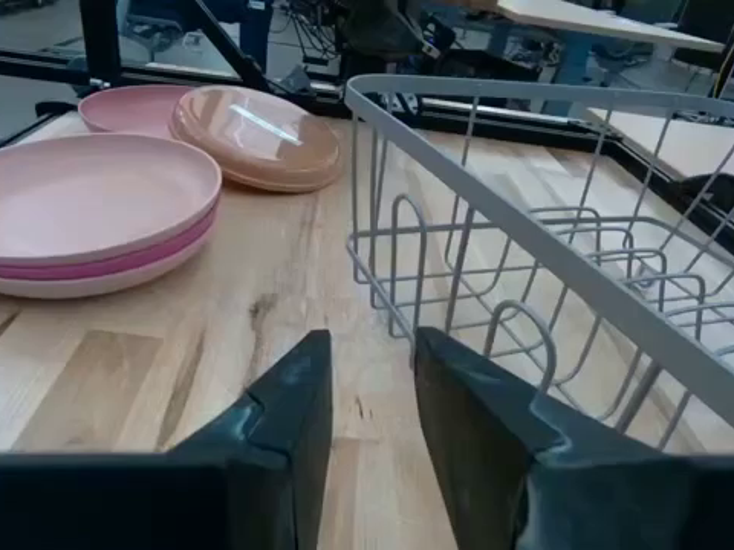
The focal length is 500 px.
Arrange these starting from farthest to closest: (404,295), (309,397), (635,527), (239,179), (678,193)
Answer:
(678,193) > (239,179) > (404,295) > (309,397) > (635,527)

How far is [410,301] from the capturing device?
0.344m

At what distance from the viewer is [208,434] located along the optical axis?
6.1 centimetres

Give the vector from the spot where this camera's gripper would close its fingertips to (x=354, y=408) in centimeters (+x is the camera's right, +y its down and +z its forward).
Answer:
(-0.7, 5.0, 14.4)

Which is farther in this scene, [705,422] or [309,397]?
[705,422]

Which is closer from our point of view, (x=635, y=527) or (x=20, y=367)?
(x=635, y=527)

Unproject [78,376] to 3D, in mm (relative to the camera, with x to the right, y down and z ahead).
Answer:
(-144, 51, 233)

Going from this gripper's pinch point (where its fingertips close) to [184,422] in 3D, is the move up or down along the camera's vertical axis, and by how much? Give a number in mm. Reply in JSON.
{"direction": "down", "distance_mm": 52}

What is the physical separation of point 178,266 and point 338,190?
0.185 metres

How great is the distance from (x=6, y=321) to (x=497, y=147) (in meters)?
0.603

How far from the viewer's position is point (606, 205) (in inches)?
22.27

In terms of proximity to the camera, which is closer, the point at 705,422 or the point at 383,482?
the point at 383,482

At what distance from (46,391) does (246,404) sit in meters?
0.207

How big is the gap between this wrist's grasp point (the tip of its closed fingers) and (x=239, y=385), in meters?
0.163

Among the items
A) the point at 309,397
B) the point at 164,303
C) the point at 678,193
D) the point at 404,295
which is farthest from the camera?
the point at 678,193

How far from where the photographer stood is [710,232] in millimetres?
534

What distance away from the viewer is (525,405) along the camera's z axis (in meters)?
0.073

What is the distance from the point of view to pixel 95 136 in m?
0.415

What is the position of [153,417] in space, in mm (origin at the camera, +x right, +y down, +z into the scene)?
(-100, 67, 223)

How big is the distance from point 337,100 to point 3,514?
2.272ft

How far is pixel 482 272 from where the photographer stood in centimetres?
39.3

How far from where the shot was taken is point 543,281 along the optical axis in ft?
1.312

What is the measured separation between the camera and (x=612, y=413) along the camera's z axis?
0.938 ft

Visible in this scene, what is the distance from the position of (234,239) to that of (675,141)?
73.5 centimetres

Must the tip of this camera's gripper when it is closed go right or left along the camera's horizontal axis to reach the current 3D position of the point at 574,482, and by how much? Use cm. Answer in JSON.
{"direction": "right", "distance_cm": 2.1}

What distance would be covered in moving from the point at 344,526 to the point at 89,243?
251 millimetres

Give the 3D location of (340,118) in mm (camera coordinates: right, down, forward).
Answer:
(-38, -217, 684)
